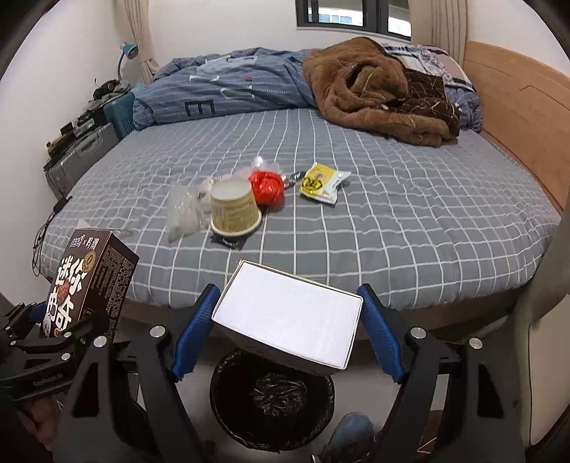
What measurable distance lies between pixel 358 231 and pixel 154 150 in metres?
0.78

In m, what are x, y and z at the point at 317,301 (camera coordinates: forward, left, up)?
(0.106, -0.014, -0.035)

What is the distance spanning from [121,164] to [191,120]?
42.8cm

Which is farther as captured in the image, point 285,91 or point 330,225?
point 285,91

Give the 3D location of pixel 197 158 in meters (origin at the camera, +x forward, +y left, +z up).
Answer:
(0.575, 0.271, 0.214)

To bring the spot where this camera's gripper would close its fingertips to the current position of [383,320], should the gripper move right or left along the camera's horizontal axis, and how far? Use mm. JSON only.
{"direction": "right", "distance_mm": 38}

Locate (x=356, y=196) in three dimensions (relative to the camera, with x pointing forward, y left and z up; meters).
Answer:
(0.423, -0.132, 0.071)

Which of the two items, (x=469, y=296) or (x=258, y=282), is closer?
(x=258, y=282)

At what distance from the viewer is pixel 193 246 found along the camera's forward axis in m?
0.34

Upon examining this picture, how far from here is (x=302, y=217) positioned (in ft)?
1.25

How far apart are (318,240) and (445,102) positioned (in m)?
0.77

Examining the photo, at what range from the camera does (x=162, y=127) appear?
2.960ft

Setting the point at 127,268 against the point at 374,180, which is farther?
the point at 374,180

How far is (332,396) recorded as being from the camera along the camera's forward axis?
376 millimetres

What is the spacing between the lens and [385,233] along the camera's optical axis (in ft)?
1.15

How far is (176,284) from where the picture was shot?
0.31 m

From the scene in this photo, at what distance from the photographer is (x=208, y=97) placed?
83.3 centimetres

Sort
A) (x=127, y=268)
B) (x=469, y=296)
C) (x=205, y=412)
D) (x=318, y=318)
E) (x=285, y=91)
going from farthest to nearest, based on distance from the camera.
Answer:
(x=285, y=91)
(x=205, y=412)
(x=469, y=296)
(x=127, y=268)
(x=318, y=318)

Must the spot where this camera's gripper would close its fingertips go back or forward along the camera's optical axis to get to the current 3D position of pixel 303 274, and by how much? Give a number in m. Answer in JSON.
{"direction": "forward", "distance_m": 0.180}

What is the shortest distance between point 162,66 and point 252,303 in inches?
65.15

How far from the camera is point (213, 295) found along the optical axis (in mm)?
104

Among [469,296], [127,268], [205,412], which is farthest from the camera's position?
[205,412]

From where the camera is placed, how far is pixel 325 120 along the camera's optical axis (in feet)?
2.58

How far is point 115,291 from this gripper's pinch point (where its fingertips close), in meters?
0.15

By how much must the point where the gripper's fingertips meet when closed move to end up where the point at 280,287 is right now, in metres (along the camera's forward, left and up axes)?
(-0.017, 0.006, 0.007)

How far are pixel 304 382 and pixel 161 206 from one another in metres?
0.62

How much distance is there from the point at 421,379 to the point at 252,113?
3.473ft
